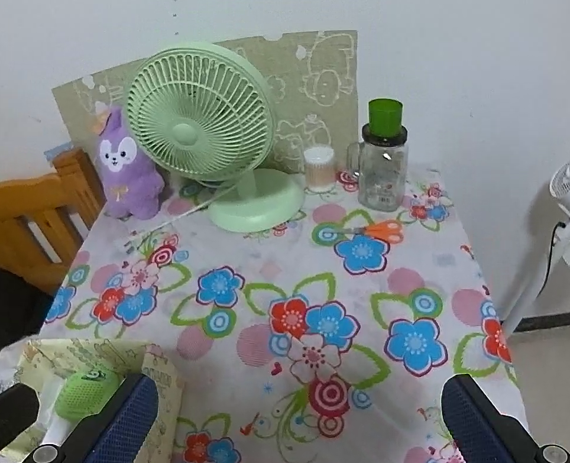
The point at (364, 363) sits 40.7 cm from the camera.
The range from the camera to the point at (552, 85) is 54.9 cm.
The range from the camera to the point at (215, 83) is 40.5 cm.
